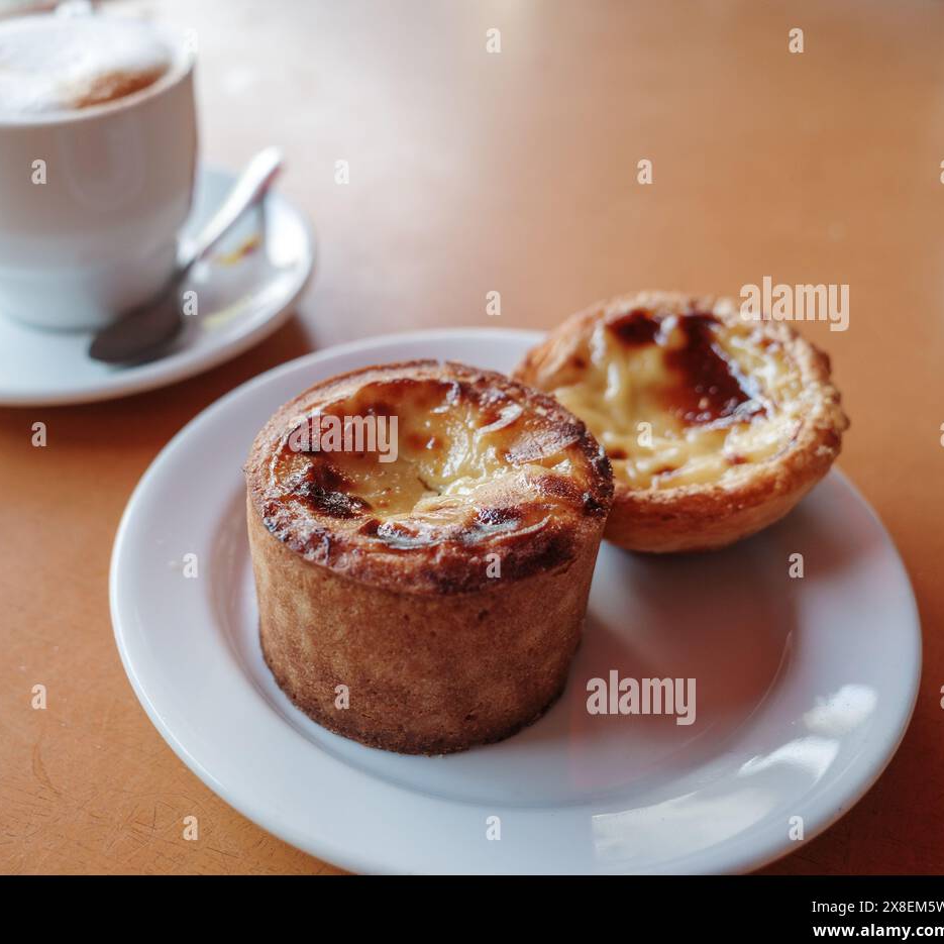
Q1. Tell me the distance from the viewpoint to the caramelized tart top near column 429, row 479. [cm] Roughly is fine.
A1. Maybe 34cm.

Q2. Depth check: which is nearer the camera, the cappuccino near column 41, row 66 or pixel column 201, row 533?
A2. Pixel column 201, row 533, it seems.

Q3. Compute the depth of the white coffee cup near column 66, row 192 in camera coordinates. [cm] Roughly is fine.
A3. Looks like 42cm.

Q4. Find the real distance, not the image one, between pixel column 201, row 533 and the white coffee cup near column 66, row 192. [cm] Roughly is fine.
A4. That's roughly 11cm.

